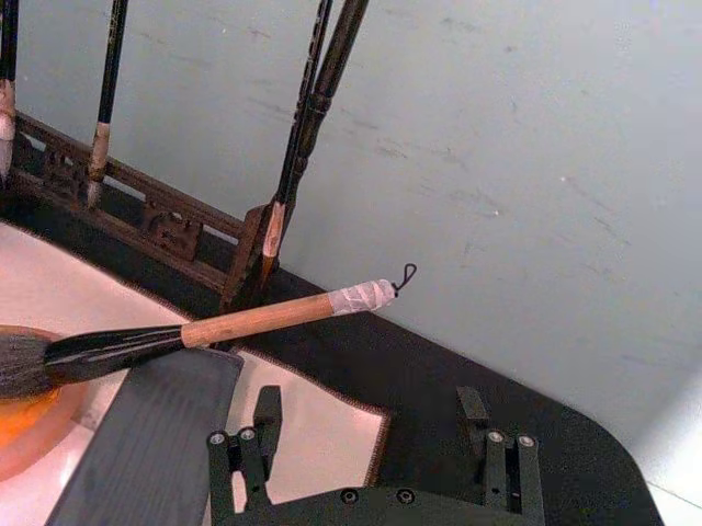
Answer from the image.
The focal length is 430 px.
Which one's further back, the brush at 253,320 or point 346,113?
point 346,113
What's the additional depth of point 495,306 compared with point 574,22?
0.101 m
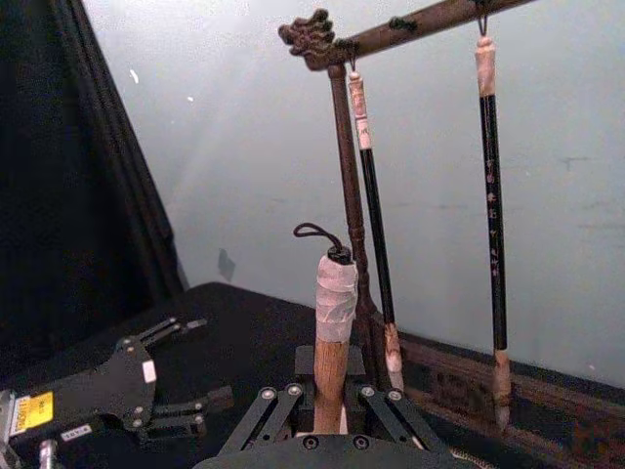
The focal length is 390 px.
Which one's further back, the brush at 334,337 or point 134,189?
point 134,189
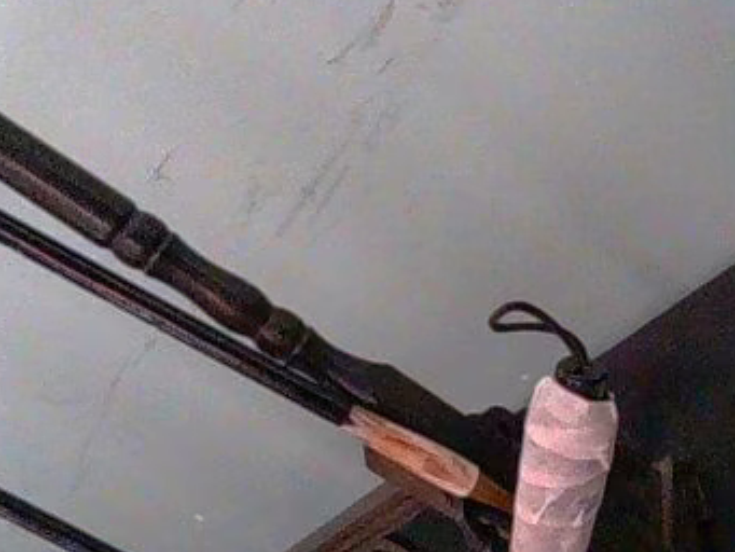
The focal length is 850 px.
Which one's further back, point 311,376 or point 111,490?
point 111,490
